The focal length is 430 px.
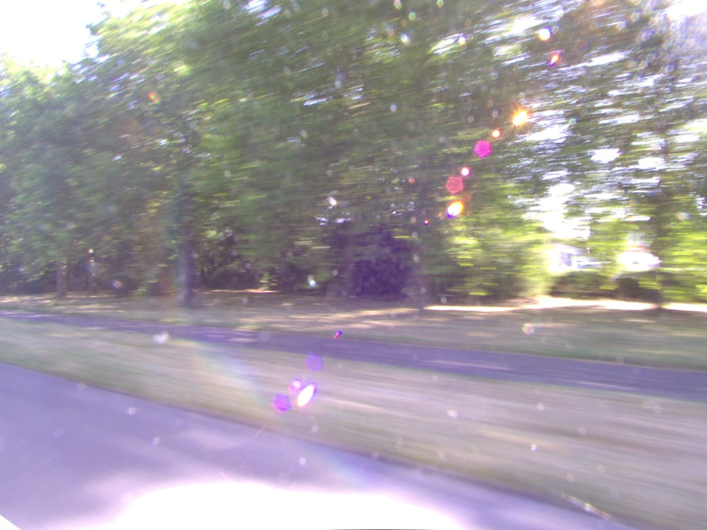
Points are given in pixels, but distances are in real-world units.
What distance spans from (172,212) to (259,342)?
38.2ft

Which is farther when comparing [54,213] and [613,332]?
[54,213]

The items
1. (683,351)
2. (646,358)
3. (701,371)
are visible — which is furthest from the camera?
(683,351)

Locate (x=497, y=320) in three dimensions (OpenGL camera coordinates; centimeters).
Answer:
(485, -181, -1429)

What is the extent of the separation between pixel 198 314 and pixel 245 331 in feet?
21.5

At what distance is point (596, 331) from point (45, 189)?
21.3m

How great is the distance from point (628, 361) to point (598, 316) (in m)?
9.20

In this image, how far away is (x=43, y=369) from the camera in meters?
7.44

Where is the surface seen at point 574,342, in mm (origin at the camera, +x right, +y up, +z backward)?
(5081, -1717, -9673)

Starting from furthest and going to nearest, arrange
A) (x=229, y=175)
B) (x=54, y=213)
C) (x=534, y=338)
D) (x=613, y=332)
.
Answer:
(x=54, y=213), (x=229, y=175), (x=613, y=332), (x=534, y=338)

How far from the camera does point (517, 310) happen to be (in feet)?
62.3

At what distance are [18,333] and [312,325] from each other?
25.5ft

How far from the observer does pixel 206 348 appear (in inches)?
361

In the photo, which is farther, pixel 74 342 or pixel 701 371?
pixel 74 342

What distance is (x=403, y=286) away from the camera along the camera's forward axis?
3024cm

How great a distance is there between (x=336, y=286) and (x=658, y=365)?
90.6 ft

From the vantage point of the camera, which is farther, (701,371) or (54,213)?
(54,213)

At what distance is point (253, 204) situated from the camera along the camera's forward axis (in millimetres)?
12146

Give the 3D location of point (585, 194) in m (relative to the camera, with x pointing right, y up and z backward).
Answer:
(9.20, 2.67, -16.75)

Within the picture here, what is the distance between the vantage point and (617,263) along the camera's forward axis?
21.5 metres

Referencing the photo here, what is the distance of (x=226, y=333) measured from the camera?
41.1 ft

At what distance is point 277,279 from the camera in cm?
4119

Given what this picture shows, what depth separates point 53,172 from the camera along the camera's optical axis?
19.3 m
